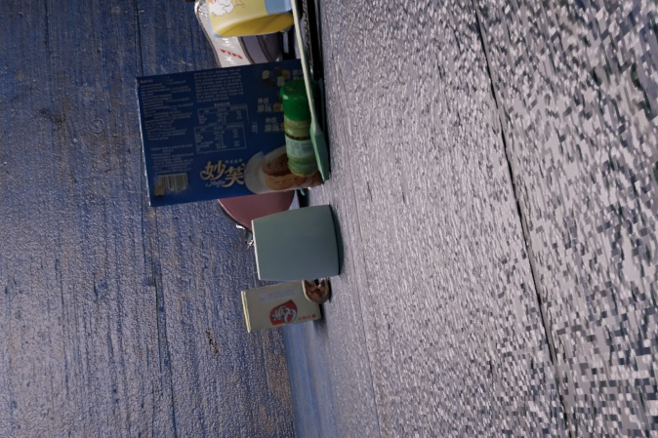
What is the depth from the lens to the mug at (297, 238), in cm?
102.0
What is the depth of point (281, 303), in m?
1.359
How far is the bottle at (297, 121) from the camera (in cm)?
99.5
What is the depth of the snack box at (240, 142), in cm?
107.2
